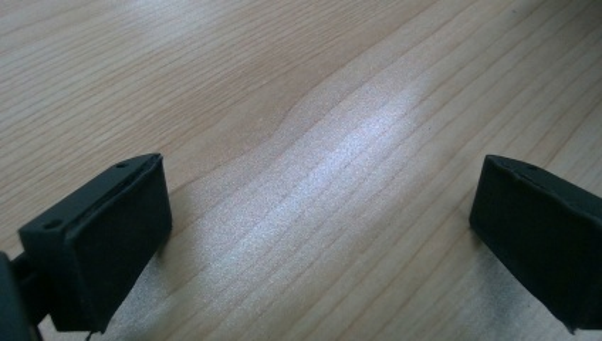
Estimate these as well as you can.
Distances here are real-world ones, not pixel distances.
Between the point at (428, 147) and the point at (460, 270), the distance is 4.2 cm.
Between the point at (115, 246) and the point at (423, 43), the distance is 12.9 cm.
Between the point at (362, 209) and the point at (557, 139), the distance is 7.7 cm.
The camera is separated from the point at (423, 43) by 12.7 cm.
